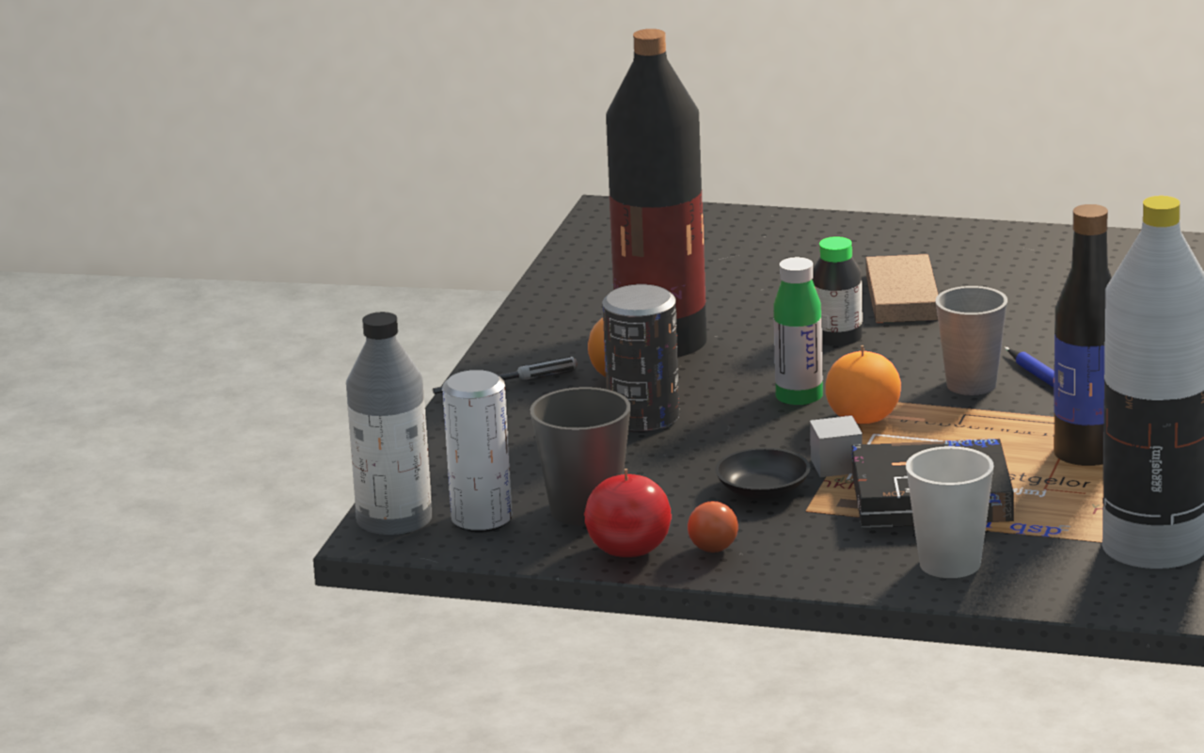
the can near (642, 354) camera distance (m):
3.36
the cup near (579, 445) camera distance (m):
3.18
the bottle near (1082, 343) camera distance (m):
3.24
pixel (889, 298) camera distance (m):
3.60
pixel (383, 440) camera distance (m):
3.19
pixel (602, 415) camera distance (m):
3.25
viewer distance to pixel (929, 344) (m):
3.55
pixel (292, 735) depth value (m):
4.69
